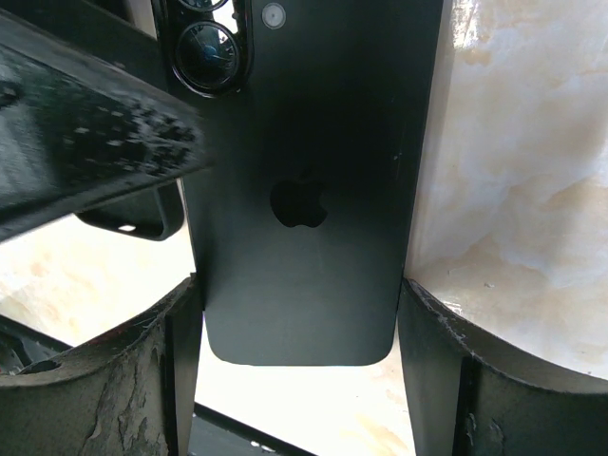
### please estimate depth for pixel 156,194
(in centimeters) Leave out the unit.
18.7

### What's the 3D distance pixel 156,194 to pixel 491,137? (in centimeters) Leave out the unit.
14.0

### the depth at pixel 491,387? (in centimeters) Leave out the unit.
6.7

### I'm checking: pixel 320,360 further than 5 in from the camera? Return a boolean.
True

